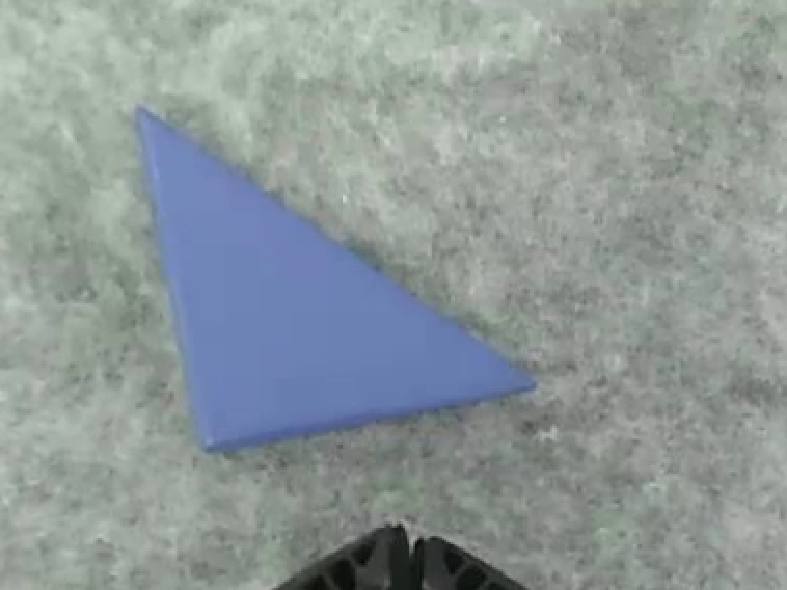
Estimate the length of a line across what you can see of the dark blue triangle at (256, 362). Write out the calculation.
Physical size ~ 3.3 cm
Opposite edges: (202, 442), (339, 243)
Apparent size = sqrt((339 - 202)**2 + (442 - 243)**2) = 242 px
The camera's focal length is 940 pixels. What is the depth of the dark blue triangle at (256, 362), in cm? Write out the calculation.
Depth = focal length * physical size / apparent size = 940 * 3.3 / 242 = 12.8 cm
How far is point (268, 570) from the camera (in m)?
0.134
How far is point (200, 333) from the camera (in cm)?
12.6
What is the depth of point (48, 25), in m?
0.135
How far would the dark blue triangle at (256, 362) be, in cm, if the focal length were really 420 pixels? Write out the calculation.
Depth = focal length * physical size / apparent size = 420 * 3.3 / 242 = 5.7 cm
